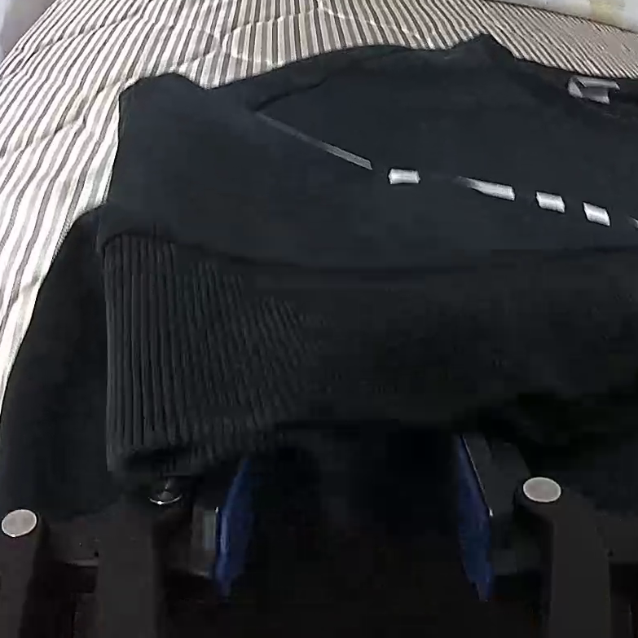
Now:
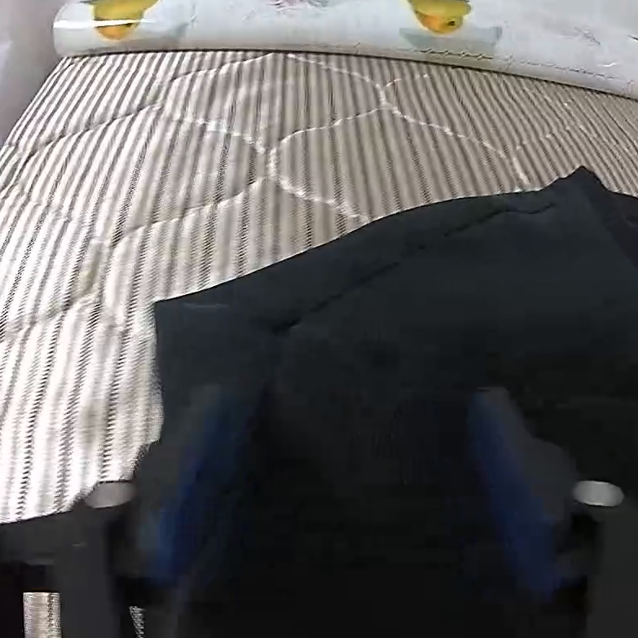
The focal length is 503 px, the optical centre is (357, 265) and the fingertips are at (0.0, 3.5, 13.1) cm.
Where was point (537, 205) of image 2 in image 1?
[436, 52]
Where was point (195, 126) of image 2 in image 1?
[165, 26]
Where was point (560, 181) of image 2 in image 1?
[463, 43]
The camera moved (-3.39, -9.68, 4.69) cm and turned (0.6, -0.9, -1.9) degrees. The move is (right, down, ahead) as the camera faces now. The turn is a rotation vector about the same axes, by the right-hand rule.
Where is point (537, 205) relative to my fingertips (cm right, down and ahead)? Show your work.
Same point in image 1: (436, 52)
Lens distortion: too large to triangulate
Depth: about 24.3 cm
Right of the camera: about 9.2 cm
Down from the camera: about -3.1 cm
From the fingertips = (right, down, depth) - fingertips = (9.2, -3.1, 24.3) - (0.0, 3.5, 13.1) = (9.2, -6.6, 11.2) cm
Between the fingers? no
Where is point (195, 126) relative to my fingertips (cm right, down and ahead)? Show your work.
Same point in image 1: (165, 26)
Lens distortion: too large to triangulate
Depth: about 28.3 cm
Right of the camera: about -9.7 cm
Down from the camera: about -8.4 cm
From the fingertips = (right, down, depth) - fingertips = (-9.7, -8.4, 28.3) - (0.0, 3.5, 13.1) = (-9.7, -11.9, 15.2) cm
Between the fingers? no
